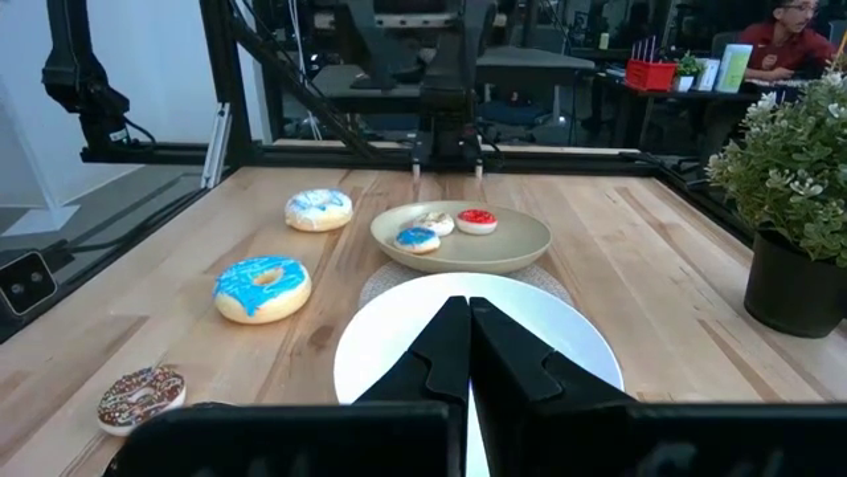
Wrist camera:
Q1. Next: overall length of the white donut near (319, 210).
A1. 0.082 m

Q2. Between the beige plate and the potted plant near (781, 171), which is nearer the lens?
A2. The potted plant

